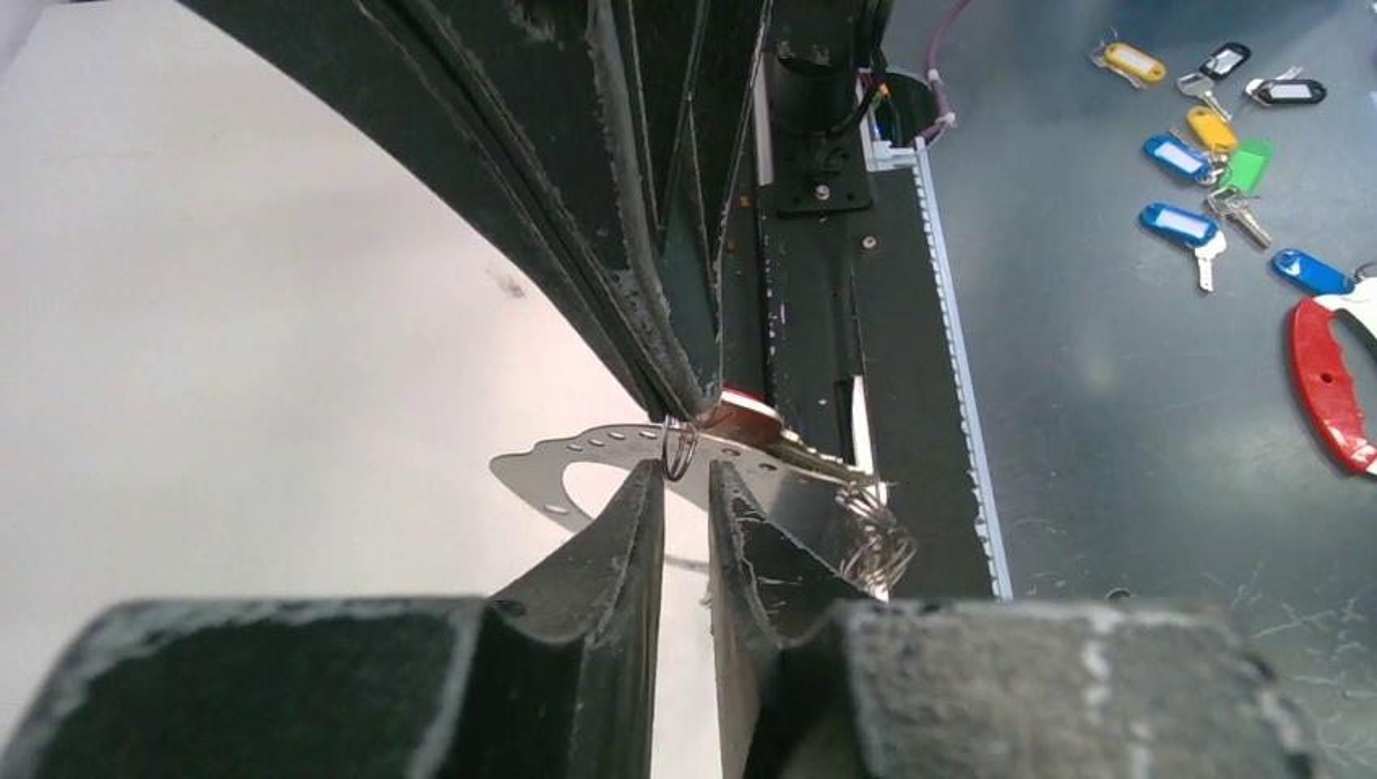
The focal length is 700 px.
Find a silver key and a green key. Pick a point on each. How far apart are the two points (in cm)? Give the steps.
Silver key: pixel (1226, 202), depth: about 49.1 cm
Green key: pixel (1249, 158), depth: about 49.9 cm
Difference across the image: about 4.1 cm
Depth difference = 49.9 - 49.1 = 0.8 cm
Distance = sqrt(difference across the image^2 + depth difference^2) = sqrt(4.1^2 + 0.8^2) = 4.2 cm
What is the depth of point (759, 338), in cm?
49.1
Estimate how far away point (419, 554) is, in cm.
44.2
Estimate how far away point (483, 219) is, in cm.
9.2
